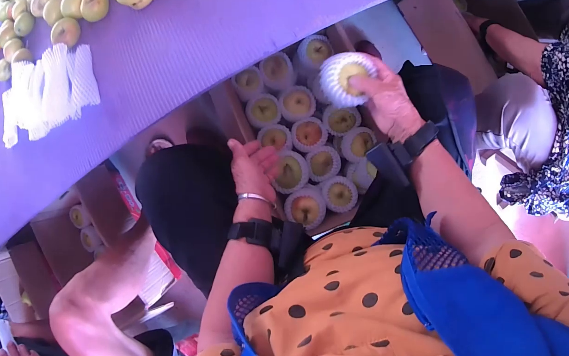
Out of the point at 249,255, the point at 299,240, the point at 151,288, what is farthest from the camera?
the point at 151,288

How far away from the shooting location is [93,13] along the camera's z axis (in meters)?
0.344

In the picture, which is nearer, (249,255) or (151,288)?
(249,255)

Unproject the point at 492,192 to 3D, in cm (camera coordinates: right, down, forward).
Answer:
(71.1, 7.2, 78.7)

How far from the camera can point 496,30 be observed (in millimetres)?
434

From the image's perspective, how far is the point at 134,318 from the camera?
0.567 metres

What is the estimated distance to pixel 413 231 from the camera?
0.891ft

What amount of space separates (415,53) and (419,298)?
789mm

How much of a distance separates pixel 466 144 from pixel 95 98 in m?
0.578

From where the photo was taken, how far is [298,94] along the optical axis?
632 millimetres

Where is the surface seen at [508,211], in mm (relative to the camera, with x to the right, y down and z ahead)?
(779, 144, 763)

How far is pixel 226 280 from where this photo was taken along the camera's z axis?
1.137 ft

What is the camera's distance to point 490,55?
508 mm

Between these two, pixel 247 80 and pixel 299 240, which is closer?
pixel 299 240

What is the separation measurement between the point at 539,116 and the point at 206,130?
810mm

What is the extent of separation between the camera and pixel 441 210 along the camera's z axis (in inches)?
13.19

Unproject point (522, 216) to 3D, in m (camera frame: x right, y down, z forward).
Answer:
(0.874, 0.173, 0.771)

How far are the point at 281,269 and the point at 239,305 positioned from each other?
97mm

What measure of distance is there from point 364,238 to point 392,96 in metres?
0.200

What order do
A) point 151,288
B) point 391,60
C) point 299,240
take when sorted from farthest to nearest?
point 391,60 → point 151,288 → point 299,240

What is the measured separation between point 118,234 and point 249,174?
426mm

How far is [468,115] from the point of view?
13.84 inches
